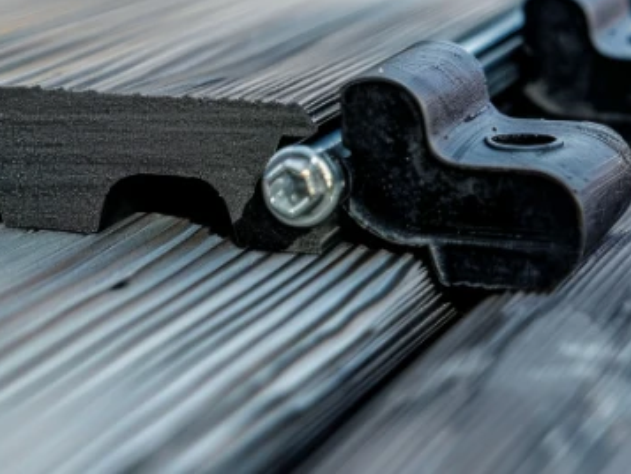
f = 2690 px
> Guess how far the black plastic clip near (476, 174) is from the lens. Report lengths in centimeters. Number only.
30
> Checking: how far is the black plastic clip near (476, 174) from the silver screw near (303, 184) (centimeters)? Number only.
2
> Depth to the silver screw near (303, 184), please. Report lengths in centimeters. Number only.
30
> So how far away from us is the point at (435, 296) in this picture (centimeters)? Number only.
30
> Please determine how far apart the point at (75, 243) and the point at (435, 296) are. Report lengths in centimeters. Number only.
4
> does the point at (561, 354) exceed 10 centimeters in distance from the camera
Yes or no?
yes
